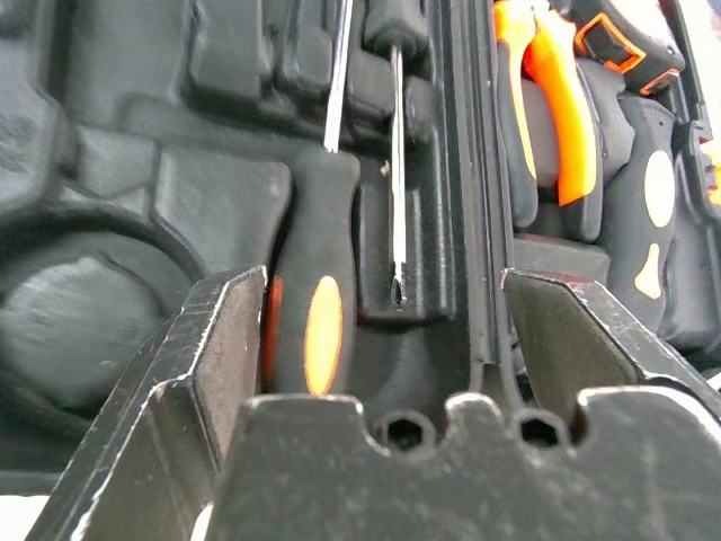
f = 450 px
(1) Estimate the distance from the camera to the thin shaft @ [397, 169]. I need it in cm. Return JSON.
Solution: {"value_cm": 14.3}
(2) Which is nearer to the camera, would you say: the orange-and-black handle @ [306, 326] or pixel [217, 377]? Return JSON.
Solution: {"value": "pixel [217, 377]"}
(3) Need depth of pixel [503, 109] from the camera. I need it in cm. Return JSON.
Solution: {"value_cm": 16.0}
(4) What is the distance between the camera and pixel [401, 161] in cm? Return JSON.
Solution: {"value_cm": 14.4}
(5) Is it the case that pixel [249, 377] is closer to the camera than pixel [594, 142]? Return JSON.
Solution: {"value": true}
